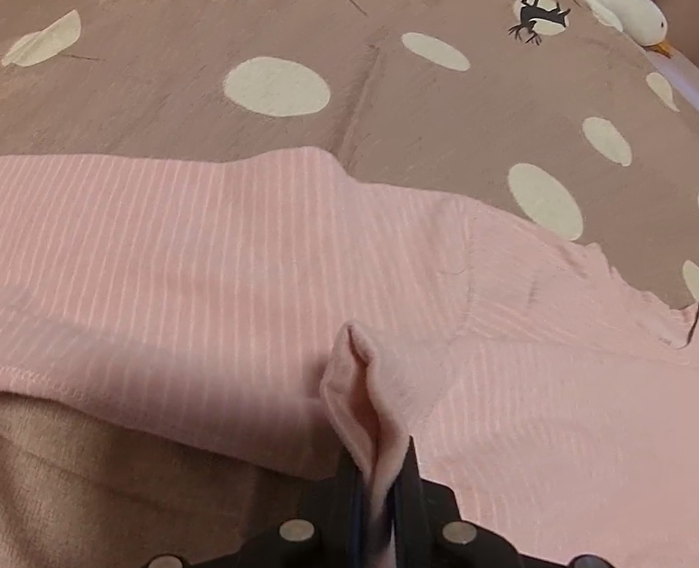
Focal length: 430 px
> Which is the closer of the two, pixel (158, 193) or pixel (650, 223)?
pixel (158, 193)
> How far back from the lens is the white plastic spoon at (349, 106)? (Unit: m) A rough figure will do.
no white plastic spoon in this image
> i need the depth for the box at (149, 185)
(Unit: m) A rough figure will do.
not in frame
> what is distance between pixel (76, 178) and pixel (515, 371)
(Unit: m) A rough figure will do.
0.22
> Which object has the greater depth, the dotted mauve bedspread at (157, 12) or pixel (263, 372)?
dotted mauve bedspread at (157, 12)
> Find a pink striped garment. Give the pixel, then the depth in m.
(170, 254), 0.16 metres
